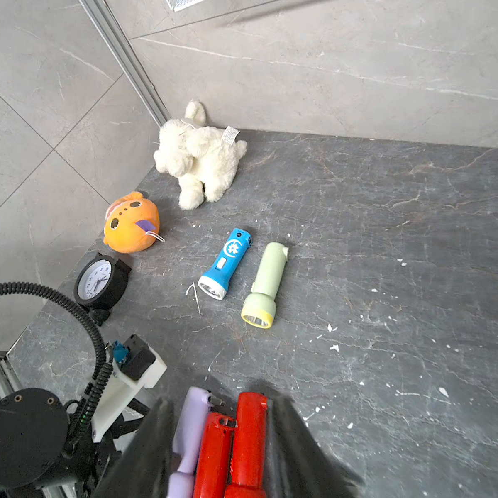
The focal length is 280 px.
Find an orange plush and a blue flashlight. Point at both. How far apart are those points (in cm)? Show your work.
Orange plush: at (133, 216), depth ≈ 53.6 cm
Blue flashlight: at (213, 282), depth ≈ 43.4 cm
Gap in the image plane ≈ 19.0 cm
Depth gap = 53.6 - 43.4 = 10.2 cm
Total distance = √(gap in the image plane² + depth gap²) = √(19.0² + 10.2²) = 21.6 cm
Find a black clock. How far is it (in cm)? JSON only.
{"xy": [103, 279], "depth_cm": 56.2}
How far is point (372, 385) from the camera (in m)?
0.32
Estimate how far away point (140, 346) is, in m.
0.30
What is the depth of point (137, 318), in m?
0.52
